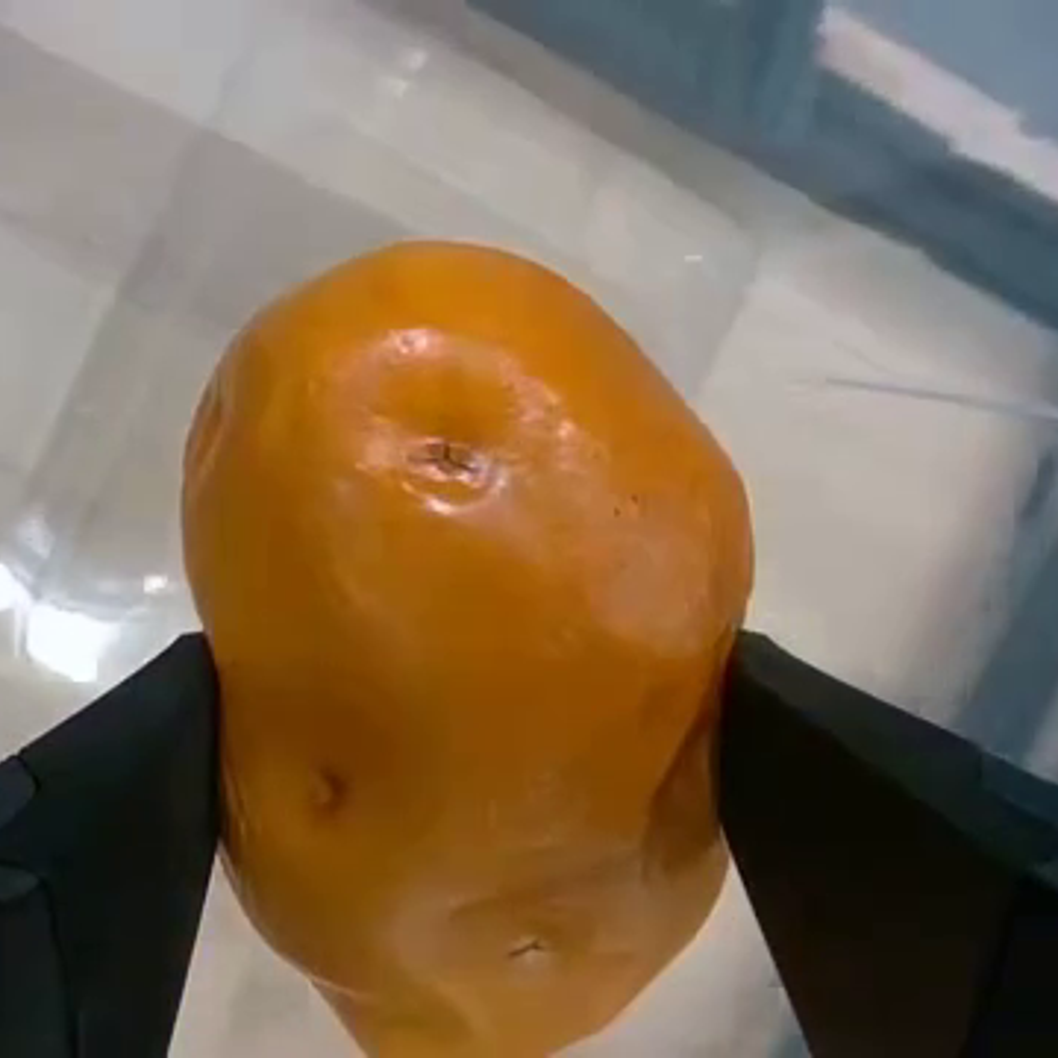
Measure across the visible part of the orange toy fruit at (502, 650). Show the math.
True size: about 5.1 cm
Endpoints: (213, 650), (727, 650)
Size in the image = 727 - 213 = 514 px
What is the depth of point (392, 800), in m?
0.088
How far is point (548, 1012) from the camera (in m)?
0.102
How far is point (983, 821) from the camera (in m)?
0.065
